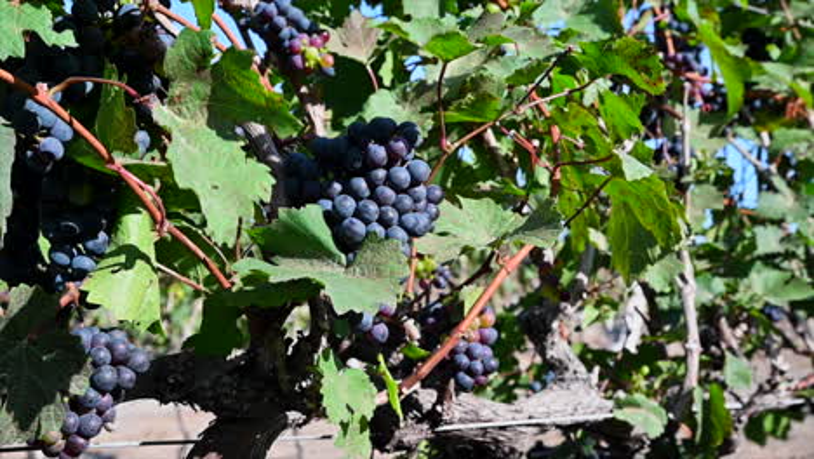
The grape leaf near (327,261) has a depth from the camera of nine hundred sixty-six millimetres.
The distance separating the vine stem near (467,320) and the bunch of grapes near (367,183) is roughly one hundred ninety-six millimetres.
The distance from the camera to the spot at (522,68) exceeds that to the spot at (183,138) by two hundred twenty-one millimetres.
